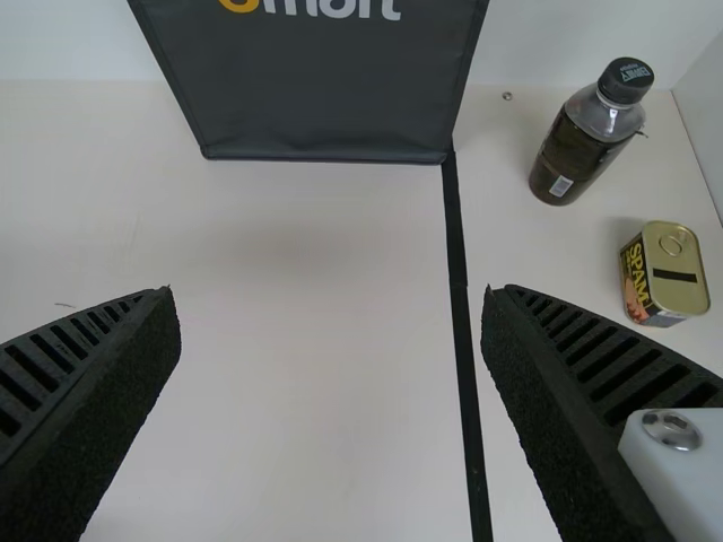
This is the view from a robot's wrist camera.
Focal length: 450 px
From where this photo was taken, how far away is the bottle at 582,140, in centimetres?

42.7cm.

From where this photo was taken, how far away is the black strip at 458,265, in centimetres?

48.3cm.

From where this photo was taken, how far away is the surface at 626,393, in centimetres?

7.3cm.

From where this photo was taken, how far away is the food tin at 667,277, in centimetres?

43.0cm.

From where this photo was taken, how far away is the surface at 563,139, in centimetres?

44.4cm.

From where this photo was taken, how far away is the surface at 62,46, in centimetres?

55.4cm.

